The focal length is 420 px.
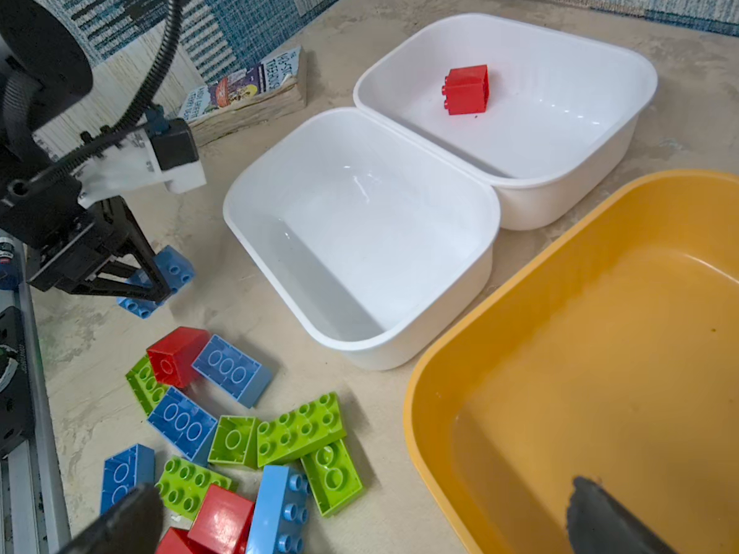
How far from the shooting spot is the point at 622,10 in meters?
0.484

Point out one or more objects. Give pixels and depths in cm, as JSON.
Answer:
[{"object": "blue brick", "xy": [169, 275], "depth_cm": 37.4}]

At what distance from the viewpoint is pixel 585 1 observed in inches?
20.09

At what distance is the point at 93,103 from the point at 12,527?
55.3 centimetres

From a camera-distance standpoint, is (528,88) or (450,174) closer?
(450,174)

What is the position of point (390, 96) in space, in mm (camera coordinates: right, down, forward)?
(22, -184, 453)

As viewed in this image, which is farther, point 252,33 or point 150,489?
point 252,33

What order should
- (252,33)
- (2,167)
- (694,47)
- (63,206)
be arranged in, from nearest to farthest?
1. (2,167)
2. (63,206)
3. (694,47)
4. (252,33)

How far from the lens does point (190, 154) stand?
32.4cm

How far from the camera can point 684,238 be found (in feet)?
0.940

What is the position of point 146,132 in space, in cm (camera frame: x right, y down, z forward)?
(-16.3, -9.9, 30.2)

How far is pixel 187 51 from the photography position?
0.684m

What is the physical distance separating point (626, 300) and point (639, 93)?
5.81 inches

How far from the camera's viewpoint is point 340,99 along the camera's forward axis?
1.785ft

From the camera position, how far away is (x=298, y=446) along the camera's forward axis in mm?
286

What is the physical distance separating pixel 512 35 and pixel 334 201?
9.02 inches

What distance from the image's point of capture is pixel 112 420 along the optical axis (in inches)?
15.00

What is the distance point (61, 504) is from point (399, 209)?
15.02 inches
